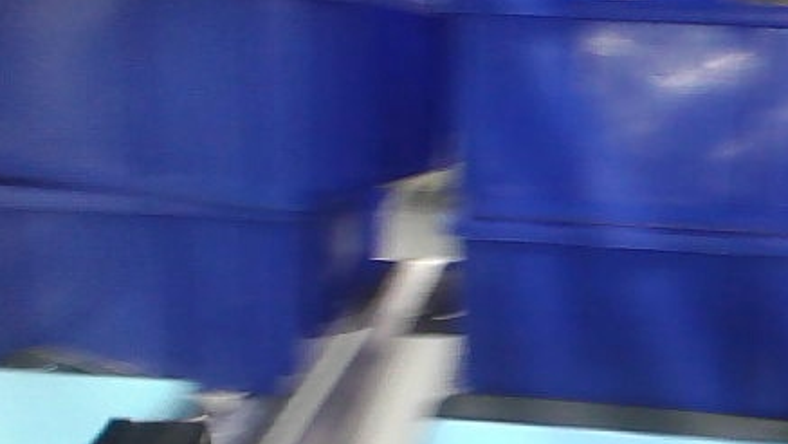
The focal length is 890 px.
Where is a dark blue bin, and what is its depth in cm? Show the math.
Location: (626, 316)
Edge pixels: (652, 407), (664, 234)
Span in pixels = sqrt((664 - 652)^2 + (407 - 234)^2) = 173 px
Physical span ≈ 14.5 cm
Depth = focal length * physical span / span in pixels = 890 * 14.5 / 173 = 74.6 cm
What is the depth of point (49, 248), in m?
0.730
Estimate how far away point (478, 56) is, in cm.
67.0
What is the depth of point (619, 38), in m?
0.662
